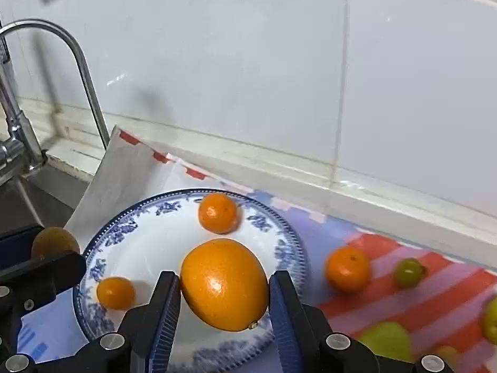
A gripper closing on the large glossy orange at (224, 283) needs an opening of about 1.2 in.
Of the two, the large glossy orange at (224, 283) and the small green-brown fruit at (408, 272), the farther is the small green-brown fruit.
